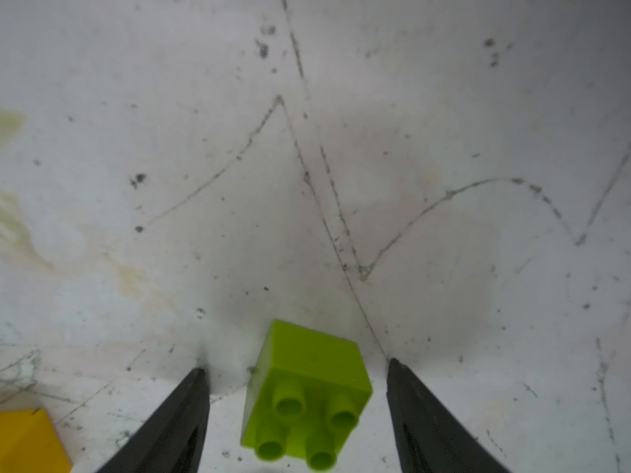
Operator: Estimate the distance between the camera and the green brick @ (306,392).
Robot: 0.077 m
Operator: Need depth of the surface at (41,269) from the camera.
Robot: 0.075 m
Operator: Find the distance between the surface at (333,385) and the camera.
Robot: 0.077 m
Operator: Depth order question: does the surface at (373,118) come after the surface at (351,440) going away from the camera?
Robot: no
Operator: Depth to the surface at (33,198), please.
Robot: 0.068 m
